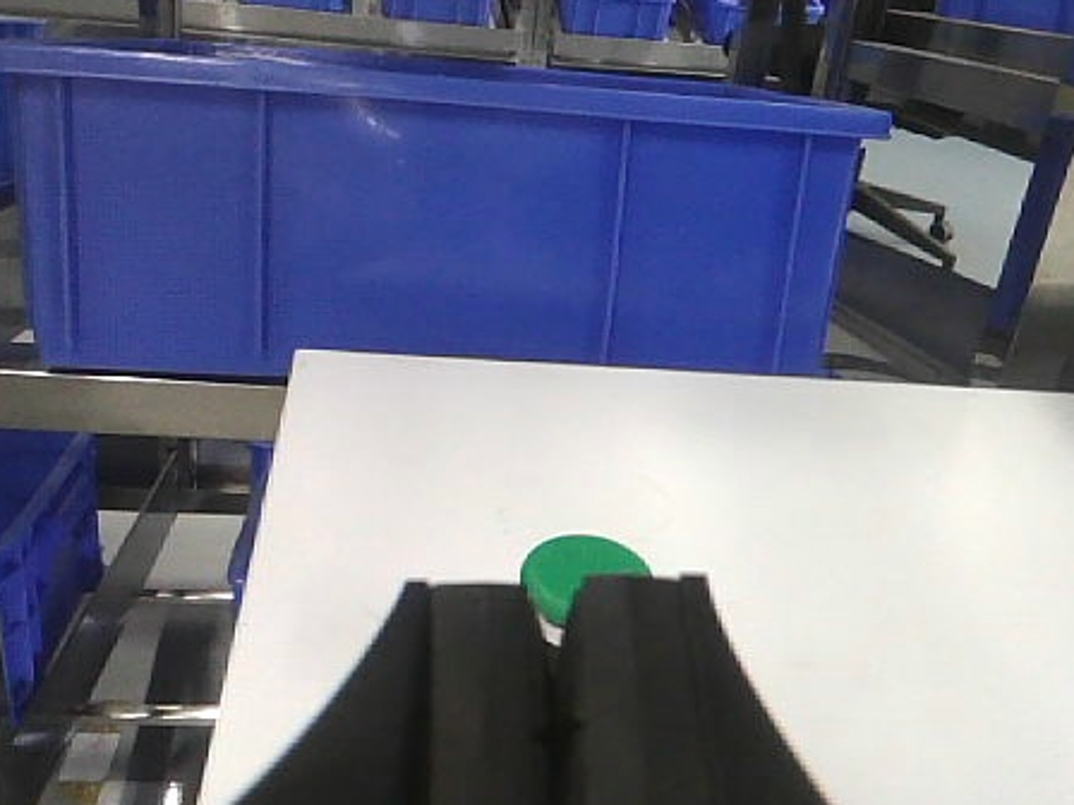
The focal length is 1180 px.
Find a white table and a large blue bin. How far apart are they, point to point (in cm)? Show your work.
White table: at (964, 604), depth ≈ 45.2 cm
Large blue bin: at (439, 224), depth ≈ 63.1 cm
Gap in the image plane ≈ 27.2 cm
Depth gap = 63.1 − 45.2 = 17.9 cm
Straight-line distance = √(gap in the image plane² + depth gap²) = √(27.2² + 17.9²) = 32.6 cm
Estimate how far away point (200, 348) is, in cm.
63.8
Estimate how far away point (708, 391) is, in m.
0.588
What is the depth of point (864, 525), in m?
0.496
